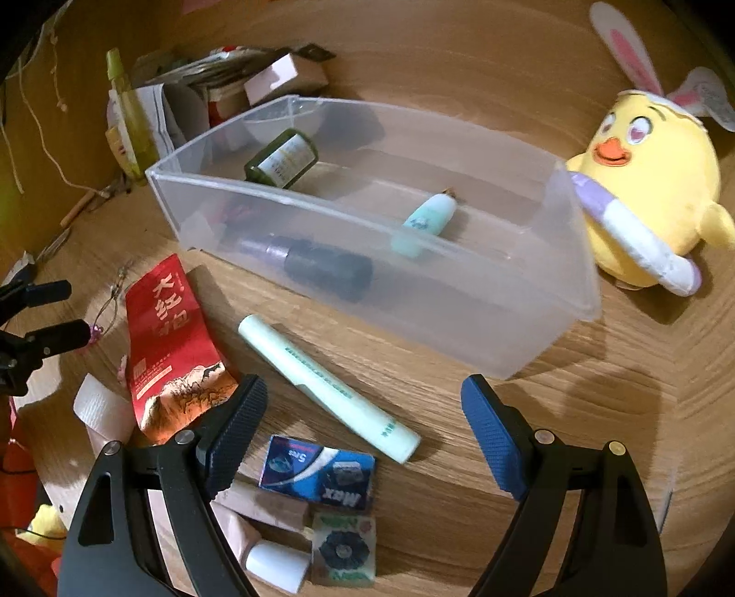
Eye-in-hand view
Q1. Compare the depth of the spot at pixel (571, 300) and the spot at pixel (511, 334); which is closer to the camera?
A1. The spot at pixel (571, 300).

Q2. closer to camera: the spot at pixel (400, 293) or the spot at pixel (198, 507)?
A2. The spot at pixel (198, 507).

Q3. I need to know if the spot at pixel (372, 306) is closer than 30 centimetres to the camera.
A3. Yes.

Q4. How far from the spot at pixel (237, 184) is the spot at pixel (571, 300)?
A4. Roughly 14.5 centimetres.

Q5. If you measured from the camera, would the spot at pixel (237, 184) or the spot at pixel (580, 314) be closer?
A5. The spot at pixel (580, 314).

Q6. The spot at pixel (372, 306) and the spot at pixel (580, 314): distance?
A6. Roughly 9.6 centimetres.

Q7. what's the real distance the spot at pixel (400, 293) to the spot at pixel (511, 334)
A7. Roughly 5.2 centimetres.

